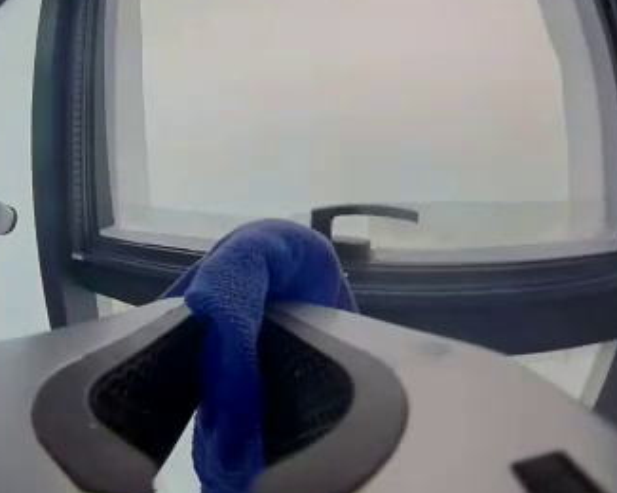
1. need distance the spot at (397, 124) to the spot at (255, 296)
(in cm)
32.3cm
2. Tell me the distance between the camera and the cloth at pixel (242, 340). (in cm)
9.2cm
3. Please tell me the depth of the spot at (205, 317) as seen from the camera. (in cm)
9.0cm
